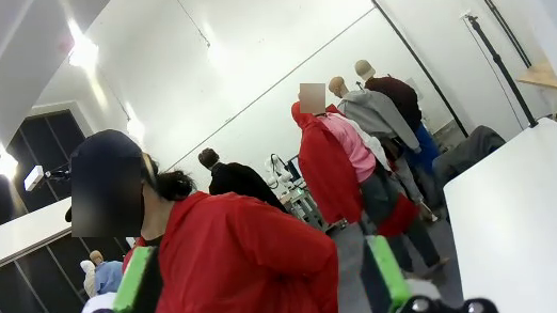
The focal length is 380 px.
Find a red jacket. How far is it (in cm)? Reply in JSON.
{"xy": [329, 175], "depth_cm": 230.6}
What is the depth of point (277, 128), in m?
5.742
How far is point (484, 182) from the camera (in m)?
1.252
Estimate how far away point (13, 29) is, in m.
1.474
